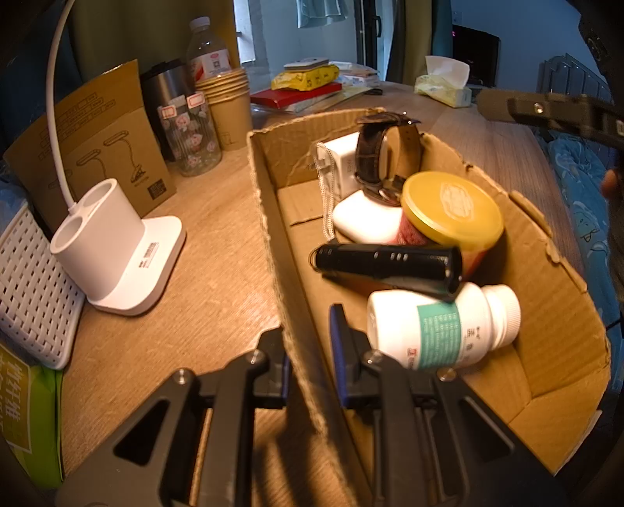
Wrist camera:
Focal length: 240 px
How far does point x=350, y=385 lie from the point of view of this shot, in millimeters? 68
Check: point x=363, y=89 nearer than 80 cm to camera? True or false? True.
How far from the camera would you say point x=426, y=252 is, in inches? 3.5
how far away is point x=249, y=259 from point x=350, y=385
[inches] 4.9
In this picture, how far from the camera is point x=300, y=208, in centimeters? 19.8
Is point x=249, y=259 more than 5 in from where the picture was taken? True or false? True.
